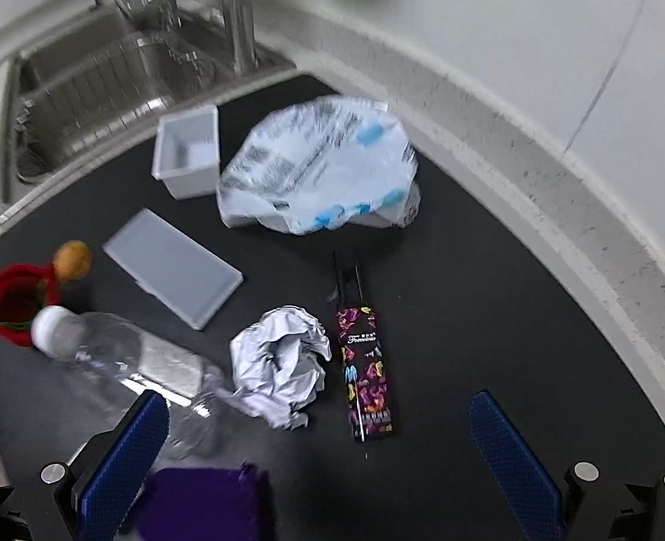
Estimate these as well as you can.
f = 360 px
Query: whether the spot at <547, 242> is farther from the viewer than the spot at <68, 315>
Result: Yes
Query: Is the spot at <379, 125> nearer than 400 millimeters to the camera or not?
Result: Yes
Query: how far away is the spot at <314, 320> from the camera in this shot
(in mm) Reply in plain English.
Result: Estimated at 197 millimeters.
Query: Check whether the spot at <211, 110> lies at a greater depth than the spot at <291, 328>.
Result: Yes
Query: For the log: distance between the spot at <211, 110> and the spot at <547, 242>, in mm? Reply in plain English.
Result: About 319 millimeters, straight-line.
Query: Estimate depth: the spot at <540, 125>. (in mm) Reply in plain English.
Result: 264 millimeters, roughly.
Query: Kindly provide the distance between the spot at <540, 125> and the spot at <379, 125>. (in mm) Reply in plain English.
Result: About 150 millimeters, straight-line.
